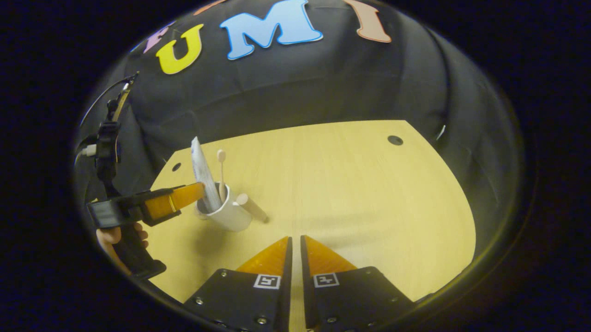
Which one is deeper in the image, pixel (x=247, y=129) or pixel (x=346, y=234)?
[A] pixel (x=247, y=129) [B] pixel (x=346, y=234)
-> A
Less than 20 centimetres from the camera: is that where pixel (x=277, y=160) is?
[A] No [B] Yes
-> A
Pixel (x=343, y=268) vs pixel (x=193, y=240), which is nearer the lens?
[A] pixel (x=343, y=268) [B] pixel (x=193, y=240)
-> A
